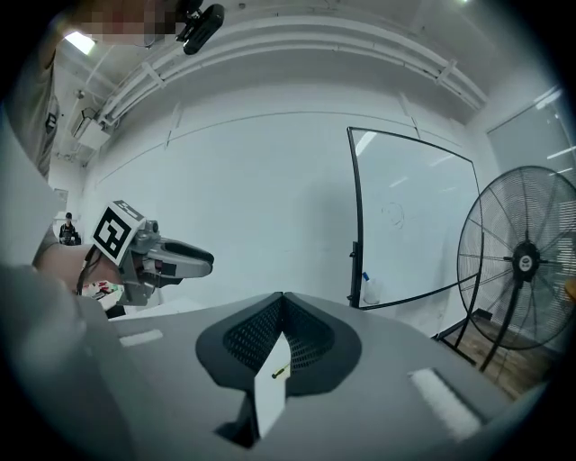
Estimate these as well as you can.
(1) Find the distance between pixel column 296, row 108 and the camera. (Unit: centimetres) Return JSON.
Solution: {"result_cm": 89}
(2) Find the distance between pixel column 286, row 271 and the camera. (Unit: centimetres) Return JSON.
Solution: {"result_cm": 86}
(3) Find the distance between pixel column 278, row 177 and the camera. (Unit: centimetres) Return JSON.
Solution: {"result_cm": 88}
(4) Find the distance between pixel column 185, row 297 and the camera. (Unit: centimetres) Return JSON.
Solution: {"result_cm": 91}
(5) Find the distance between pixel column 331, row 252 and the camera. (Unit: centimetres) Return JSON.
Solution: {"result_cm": 83}
